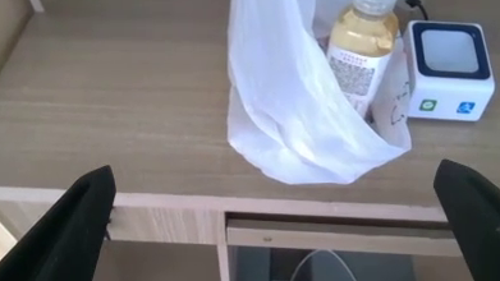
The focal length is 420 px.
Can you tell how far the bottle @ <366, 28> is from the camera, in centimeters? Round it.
38
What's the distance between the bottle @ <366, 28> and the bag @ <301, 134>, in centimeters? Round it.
11
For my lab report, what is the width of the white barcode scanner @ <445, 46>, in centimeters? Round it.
9
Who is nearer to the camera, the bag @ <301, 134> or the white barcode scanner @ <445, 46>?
bag
